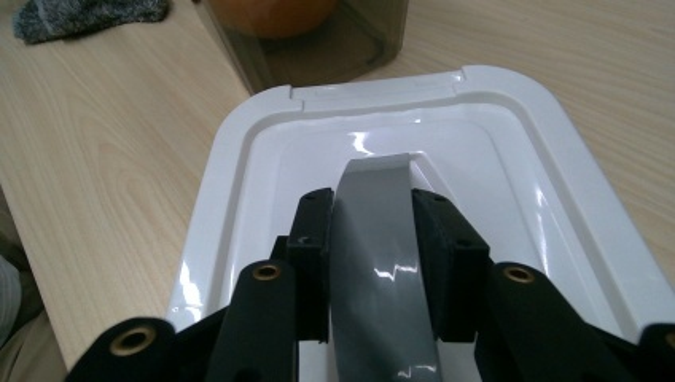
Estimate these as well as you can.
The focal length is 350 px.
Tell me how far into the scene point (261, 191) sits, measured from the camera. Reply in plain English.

15 cm.

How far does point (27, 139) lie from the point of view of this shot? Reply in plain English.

The camera is 27 cm from point (27, 139).

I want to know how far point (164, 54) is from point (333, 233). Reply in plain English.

~31 cm

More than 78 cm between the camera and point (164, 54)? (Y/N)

N.

